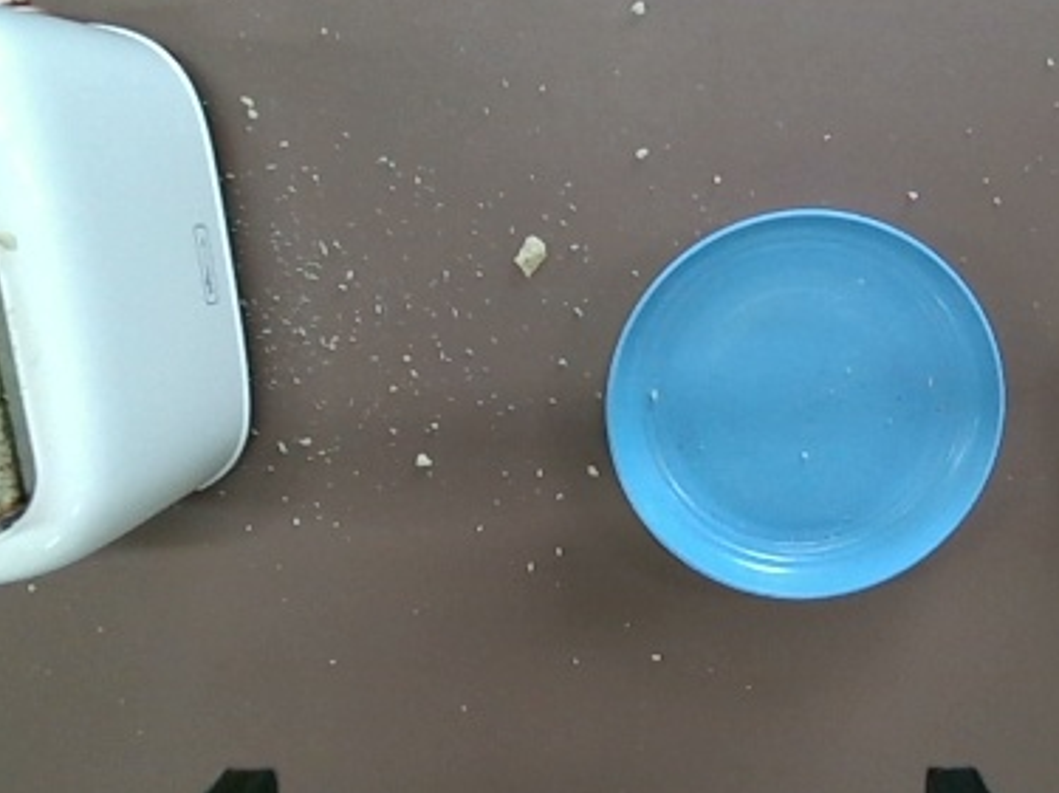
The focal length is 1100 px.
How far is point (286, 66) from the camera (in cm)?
53.3
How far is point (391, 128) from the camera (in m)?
0.539
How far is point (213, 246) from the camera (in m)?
0.518
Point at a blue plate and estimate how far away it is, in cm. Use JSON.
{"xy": [809, 382], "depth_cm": 55.7}
